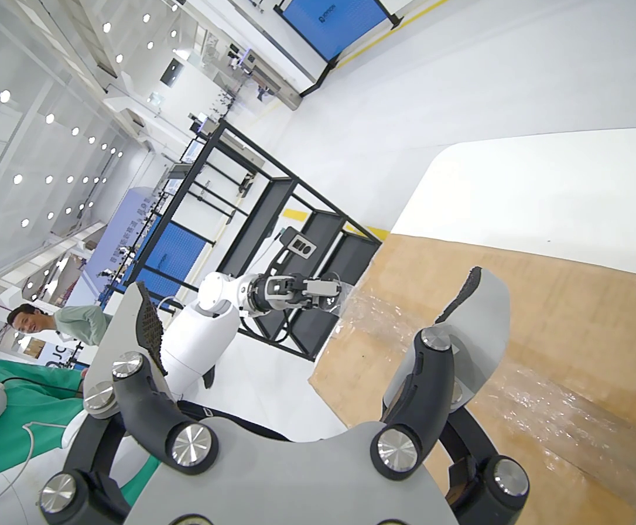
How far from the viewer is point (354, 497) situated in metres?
0.05

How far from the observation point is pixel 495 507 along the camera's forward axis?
0.195ft

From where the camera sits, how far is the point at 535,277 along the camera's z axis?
0.801 ft

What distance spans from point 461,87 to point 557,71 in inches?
23.11

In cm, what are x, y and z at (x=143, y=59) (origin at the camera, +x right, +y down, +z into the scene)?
(-303.0, -349.6, 447.7)

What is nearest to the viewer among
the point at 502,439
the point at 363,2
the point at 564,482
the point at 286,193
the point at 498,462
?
the point at 498,462

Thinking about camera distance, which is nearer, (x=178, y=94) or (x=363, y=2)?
(x=363, y=2)

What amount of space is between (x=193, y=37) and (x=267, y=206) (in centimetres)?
528.6

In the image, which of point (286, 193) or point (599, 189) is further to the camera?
point (286, 193)

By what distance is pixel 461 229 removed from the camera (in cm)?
51.2

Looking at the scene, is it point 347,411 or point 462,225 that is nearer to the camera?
point 347,411

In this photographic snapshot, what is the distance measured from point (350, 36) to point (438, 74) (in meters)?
2.22

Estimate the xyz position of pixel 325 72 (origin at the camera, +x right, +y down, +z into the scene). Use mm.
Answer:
(69, -2972, 4303)

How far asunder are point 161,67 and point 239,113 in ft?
5.00

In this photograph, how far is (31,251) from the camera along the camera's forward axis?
173.87 inches

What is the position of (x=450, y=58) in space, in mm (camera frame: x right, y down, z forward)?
(958, -1486, 1994)

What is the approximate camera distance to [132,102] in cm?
454.9

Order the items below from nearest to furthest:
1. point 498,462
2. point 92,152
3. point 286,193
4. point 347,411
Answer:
point 498,462, point 347,411, point 286,193, point 92,152

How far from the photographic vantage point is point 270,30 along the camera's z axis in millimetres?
3850

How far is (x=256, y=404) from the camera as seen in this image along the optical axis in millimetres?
2005

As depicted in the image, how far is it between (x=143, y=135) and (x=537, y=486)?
635.9cm

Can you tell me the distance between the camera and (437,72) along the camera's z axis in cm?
204.1

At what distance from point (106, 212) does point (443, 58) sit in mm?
5742
